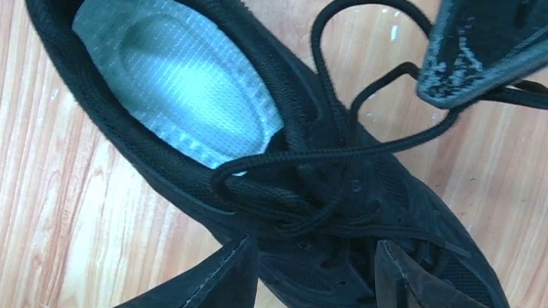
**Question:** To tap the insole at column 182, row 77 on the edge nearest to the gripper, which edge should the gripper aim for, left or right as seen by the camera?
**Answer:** right

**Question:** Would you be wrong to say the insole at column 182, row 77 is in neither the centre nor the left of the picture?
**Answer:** yes

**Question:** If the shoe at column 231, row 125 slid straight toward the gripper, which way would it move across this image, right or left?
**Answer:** right

